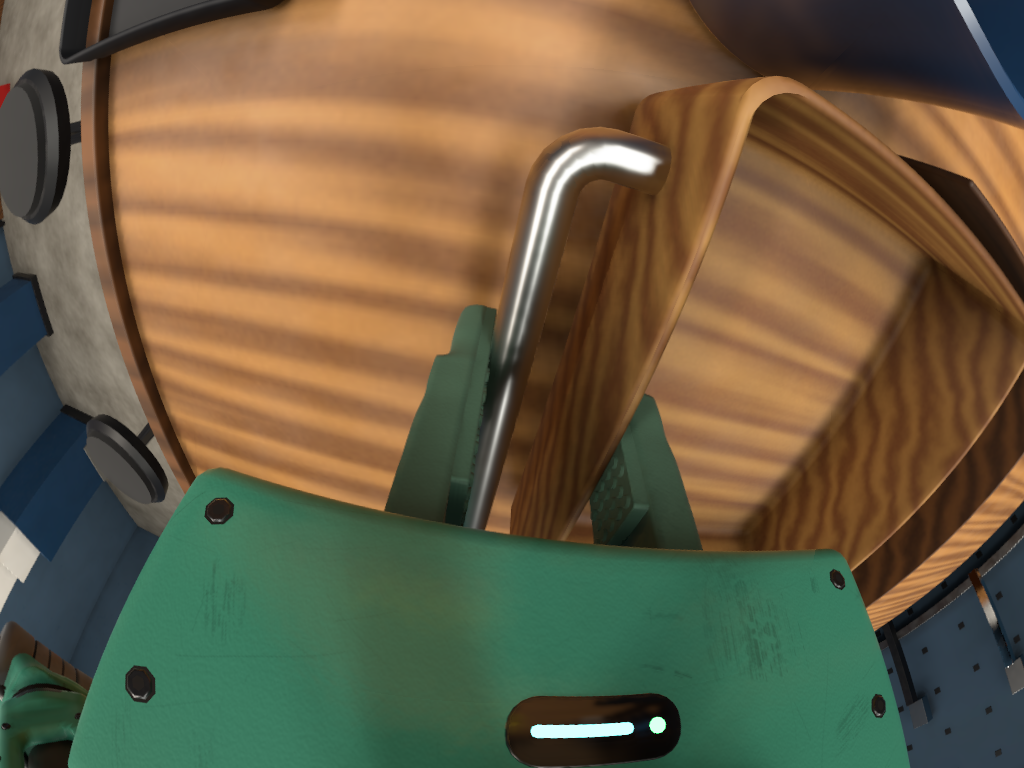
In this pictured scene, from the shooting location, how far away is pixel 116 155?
107 millimetres

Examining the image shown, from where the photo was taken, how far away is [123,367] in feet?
4.971

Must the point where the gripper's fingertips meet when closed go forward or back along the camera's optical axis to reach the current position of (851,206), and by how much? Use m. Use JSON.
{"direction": "back", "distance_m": 0.038}

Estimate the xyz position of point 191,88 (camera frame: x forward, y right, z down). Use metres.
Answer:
(0.097, -0.131, -0.121)

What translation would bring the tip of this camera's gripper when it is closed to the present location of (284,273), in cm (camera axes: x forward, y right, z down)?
(0.5, -10.6, -2.7)

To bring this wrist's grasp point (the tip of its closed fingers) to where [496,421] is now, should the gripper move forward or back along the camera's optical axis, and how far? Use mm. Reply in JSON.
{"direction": "back", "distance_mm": 31}

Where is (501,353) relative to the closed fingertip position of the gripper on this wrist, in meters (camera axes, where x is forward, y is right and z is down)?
(-0.044, -0.012, 0.013)

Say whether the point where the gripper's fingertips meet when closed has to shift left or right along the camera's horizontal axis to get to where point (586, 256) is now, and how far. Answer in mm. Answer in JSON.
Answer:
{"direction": "right", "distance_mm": 18}

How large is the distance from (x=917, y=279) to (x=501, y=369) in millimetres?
199

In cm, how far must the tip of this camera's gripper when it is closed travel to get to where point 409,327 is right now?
5.5

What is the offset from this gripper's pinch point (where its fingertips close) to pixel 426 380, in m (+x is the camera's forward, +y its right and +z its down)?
(0.035, -0.048, 0.019)

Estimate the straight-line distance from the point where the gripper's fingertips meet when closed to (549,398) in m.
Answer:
0.032

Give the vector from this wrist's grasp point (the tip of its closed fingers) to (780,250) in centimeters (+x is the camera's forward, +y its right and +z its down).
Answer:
(-2.1, 9.1, -3.0)

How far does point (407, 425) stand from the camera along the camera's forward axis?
19.6cm

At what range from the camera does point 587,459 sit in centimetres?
9.7

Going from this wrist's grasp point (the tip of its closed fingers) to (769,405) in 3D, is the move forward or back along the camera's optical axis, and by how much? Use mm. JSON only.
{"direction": "forward", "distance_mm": 21}

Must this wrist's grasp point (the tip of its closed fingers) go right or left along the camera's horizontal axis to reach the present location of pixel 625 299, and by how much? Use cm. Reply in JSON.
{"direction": "right", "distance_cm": 1.7}

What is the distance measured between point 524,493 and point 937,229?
184mm

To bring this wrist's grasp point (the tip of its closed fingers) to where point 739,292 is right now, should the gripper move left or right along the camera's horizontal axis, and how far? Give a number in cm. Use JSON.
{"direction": "right", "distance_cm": 7.7}

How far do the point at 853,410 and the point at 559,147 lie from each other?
0.655 feet
